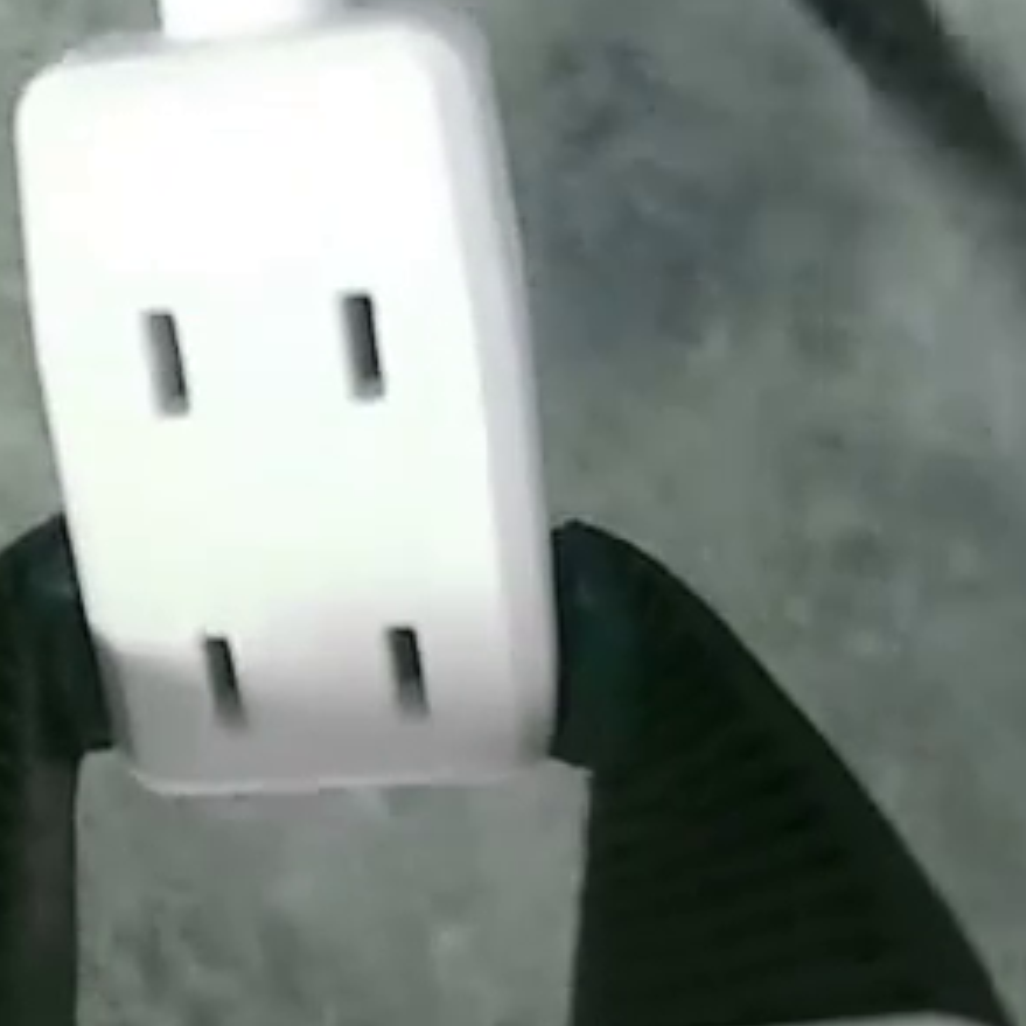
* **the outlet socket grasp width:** 3.3 cm.
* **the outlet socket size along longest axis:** 5.3 cm.
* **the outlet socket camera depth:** 10.5 cm.
